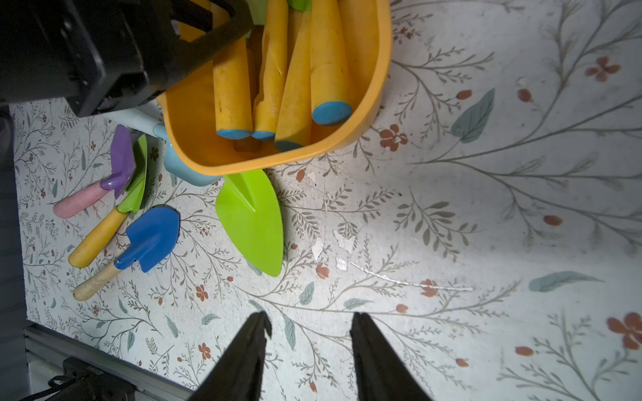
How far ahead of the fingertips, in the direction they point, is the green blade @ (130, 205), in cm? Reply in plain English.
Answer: Only counting the approach direction, the green blade @ (130, 205) is forward of the fingertip plane by 19.4 centimetres.
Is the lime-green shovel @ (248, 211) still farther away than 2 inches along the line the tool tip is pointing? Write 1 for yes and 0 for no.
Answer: 1
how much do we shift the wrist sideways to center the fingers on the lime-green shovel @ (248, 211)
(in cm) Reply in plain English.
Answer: Centering the tool tip on the lime-green shovel @ (248, 211) calls for a sideways translation of 6.4 centimetres left.
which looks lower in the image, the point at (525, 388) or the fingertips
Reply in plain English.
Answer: The point at (525, 388) is lower in the image.
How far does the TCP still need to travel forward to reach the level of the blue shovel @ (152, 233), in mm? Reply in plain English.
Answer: Counting only the direction the gripper points, the blue shovel @ (152, 233) is ahead of the jaw tips by 170 millimetres.
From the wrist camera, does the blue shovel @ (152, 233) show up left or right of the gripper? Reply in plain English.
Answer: To reach the blue shovel @ (152, 233), the hand has to go left.
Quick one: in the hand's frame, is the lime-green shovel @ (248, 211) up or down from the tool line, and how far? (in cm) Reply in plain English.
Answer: The gripper's vertical error to the lime-green shovel @ (248, 211), expressed in its own frame, is 2.5 centimetres down.
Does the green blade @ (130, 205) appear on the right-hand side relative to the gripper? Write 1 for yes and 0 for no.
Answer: 0
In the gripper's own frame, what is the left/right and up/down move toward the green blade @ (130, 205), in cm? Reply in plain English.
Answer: In the tool frame, pointing the fingers straight at the green blade @ (130, 205) calls for a shift of 23.8 centimetres left and 5.4 centimetres down.
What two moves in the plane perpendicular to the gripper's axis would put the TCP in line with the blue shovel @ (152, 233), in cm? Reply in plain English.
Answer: The in-plane displacement from the gripper axis to the blue shovel @ (152, 233) amounts to 20.1 centimetres left and 7.7 centimetres down.
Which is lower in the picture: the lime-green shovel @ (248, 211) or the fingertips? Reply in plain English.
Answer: The fingertips are lower in the picture.
